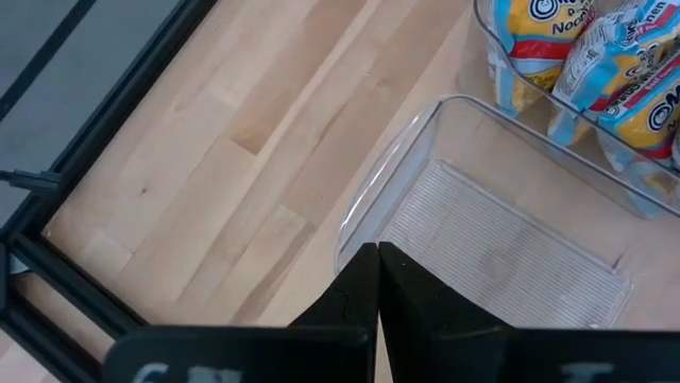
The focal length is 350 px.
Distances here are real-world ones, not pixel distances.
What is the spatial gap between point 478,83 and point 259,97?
0.726 feet

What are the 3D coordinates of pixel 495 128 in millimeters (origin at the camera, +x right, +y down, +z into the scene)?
(147, -64, 330)

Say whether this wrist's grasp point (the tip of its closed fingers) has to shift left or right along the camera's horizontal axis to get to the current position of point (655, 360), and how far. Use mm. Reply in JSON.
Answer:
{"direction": "right", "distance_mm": 22}

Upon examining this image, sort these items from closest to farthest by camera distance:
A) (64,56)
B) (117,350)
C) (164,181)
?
1. (117,350)
2. (164,181)
3. (64,56)

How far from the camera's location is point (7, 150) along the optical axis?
125.8 centimetres

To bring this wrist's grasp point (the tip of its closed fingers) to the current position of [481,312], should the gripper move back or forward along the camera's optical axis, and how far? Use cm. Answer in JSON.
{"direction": "back", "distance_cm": 4.6}

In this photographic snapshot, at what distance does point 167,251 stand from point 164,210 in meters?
0.041

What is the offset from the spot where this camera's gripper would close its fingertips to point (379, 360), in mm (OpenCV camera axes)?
(22, 126, 193)

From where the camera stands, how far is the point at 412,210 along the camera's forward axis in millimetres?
321

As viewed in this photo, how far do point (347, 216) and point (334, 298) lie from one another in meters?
0.258

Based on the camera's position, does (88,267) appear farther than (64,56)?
No

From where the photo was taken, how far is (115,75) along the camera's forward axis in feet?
4.174

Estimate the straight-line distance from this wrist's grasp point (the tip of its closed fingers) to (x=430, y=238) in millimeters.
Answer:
219

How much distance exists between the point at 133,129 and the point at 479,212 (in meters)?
0.359

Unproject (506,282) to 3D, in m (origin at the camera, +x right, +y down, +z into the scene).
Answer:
(0.145, 0.077, 0.304)

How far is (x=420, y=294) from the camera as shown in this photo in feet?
0.230

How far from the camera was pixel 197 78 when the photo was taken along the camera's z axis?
0.364 metres

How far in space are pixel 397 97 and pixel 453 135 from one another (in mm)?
66

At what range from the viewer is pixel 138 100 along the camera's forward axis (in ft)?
1.185

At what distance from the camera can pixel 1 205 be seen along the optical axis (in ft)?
1.083

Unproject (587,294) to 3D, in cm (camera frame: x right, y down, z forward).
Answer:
(21.2, 8.6, 29.7)

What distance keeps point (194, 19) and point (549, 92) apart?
0.361 meters

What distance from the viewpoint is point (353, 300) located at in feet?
0.221

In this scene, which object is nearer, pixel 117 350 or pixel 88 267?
pixel 117 350

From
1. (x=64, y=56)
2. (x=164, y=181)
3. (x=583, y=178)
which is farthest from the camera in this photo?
(x=64, y=56)

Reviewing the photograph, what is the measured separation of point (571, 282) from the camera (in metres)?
0.299

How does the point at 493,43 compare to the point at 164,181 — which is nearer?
the point at 493,43
